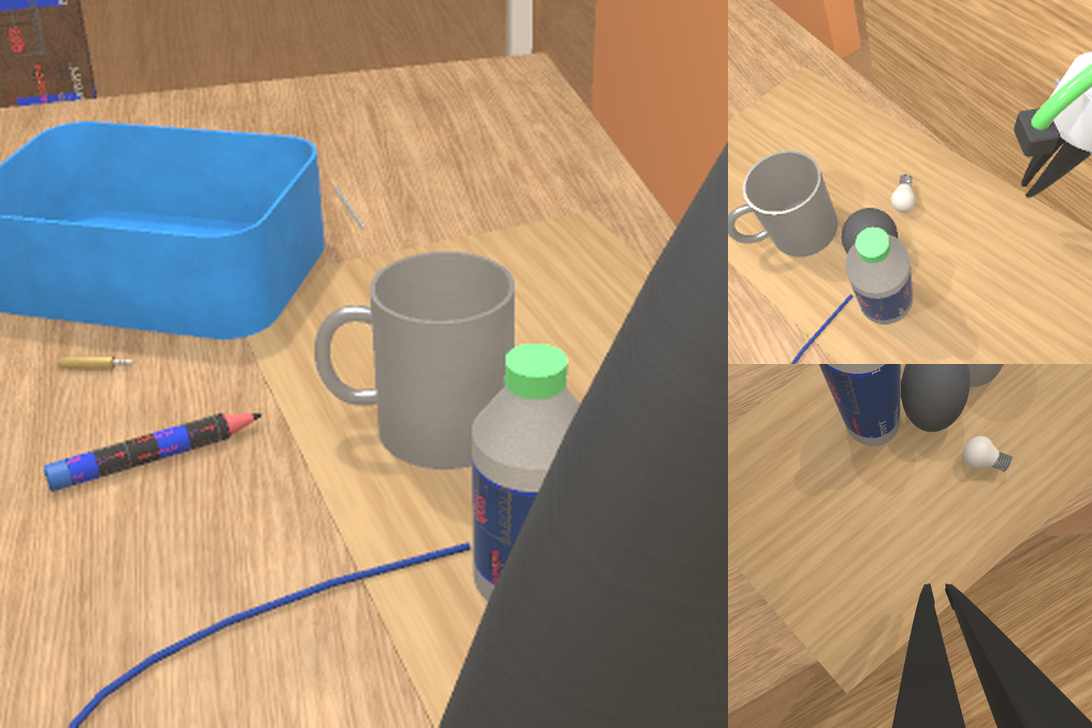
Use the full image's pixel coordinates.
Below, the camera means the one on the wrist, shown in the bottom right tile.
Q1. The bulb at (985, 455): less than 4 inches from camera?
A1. No

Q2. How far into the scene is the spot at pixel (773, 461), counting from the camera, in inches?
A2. Roughly 7.6 inches from the viewpoint.

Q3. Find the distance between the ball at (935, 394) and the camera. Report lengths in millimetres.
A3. About 148 millimetres.

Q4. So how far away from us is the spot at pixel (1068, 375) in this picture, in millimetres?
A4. Maybe 217 millimetres.

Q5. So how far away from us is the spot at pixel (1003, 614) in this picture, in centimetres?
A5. 62.3 centimetres or so.

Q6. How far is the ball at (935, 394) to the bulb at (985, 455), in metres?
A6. Around 0.073 metres, point to point.

